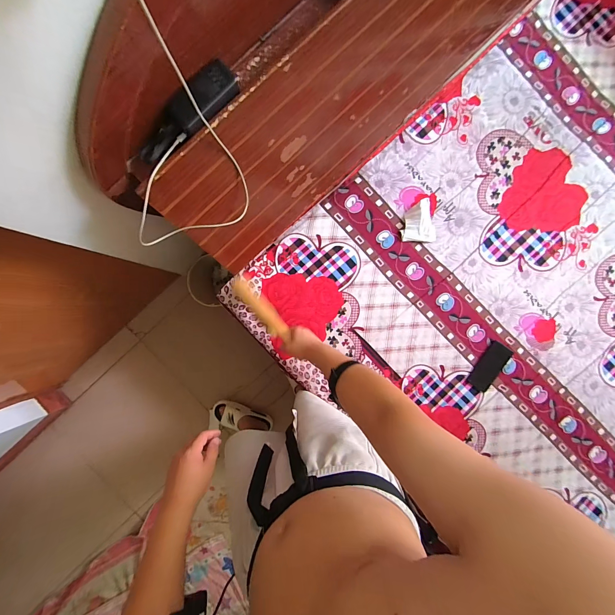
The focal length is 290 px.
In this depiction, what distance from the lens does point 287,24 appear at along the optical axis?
543 millimetres

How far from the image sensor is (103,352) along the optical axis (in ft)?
4.475

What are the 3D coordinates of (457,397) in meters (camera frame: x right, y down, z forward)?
(0.503, 0.304, 0.957)

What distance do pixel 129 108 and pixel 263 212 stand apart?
0.341m

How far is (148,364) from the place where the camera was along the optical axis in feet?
4.697

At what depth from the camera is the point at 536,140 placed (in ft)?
3.150

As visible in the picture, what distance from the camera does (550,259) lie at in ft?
3.129

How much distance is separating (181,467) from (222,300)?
53.3 centimetres

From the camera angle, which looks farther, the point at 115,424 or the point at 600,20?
the point at 115,424

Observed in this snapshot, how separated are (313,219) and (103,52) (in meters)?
0.620

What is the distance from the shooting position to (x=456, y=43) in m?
0.805

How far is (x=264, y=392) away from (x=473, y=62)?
1.509 m

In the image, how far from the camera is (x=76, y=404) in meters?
1.412

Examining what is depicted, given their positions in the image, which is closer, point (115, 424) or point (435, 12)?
point (435, 12)

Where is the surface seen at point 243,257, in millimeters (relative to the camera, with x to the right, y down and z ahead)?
(-180, -142, 809)

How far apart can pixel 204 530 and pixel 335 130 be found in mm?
1779

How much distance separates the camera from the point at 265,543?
43.3 cm

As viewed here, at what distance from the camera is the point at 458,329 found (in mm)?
956

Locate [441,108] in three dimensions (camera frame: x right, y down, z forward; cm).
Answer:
(44.0, -65.2, 93.5)

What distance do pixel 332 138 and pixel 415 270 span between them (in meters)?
0.477

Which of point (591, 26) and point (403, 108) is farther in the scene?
point (591, 26)

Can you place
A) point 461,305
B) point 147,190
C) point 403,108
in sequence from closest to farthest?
point 147,190 < point 403,108 < point 461,305

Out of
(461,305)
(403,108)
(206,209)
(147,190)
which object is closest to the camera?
(147,190)
